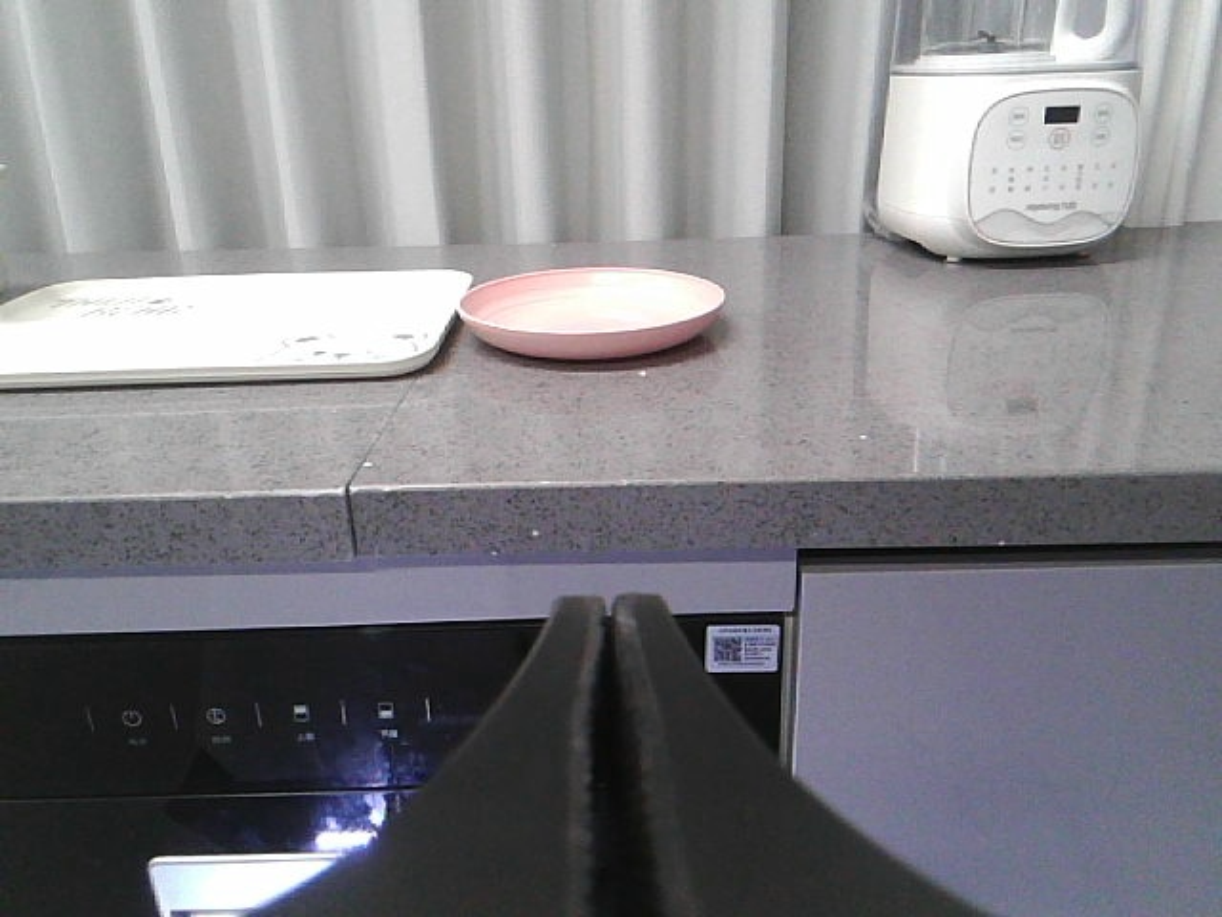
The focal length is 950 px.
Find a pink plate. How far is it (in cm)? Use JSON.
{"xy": [569, 314], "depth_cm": 73.1}
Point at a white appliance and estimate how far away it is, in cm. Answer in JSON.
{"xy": [1007, 157], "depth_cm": 81.2}
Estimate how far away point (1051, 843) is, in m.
0.560
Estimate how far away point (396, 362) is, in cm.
60.8
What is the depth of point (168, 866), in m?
0.572
